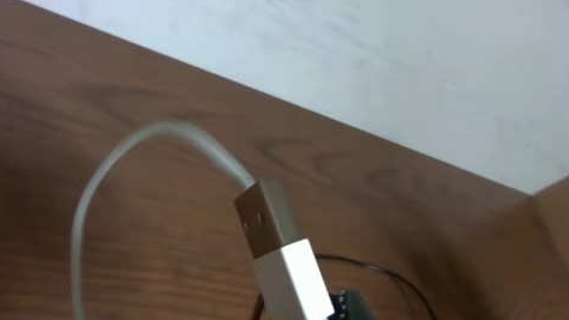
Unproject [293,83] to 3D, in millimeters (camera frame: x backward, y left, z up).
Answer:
(-577, -15, 112)

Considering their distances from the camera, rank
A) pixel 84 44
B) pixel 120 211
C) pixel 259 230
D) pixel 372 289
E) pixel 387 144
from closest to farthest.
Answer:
pixel 259 230 → pixel 120 211 → pixel 84 44 → pixel 372 289 → pixel 387 144

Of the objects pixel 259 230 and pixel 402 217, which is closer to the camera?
pixel 259 230

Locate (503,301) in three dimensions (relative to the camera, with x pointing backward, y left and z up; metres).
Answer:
(-0.659, -0.397, -0.257)

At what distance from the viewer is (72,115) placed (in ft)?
1.302

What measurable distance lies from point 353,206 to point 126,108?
320 millimetres

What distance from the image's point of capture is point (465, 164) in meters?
0.838

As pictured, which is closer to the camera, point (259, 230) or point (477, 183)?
point (259, 230)

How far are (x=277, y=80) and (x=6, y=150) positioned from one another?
33.1 centimetres

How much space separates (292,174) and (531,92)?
1.564 ft

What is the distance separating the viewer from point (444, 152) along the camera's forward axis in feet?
2.577

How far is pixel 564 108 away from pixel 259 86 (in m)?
0.601

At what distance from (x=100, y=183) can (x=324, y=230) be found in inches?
10.38

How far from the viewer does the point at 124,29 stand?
0.476 metres

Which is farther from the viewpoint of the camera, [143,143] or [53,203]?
[143,143]

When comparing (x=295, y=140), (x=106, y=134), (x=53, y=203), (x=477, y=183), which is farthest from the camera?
(x=477, y=183)

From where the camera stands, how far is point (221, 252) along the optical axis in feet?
1.319

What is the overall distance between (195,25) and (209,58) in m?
0.051

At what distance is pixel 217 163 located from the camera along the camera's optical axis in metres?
0.465

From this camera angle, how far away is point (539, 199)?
3.313ft

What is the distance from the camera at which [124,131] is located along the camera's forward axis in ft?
1.377

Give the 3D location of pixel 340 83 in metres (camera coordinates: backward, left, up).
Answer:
(-0.588, -0.085, 0.116)

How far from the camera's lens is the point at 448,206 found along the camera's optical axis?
723 mm
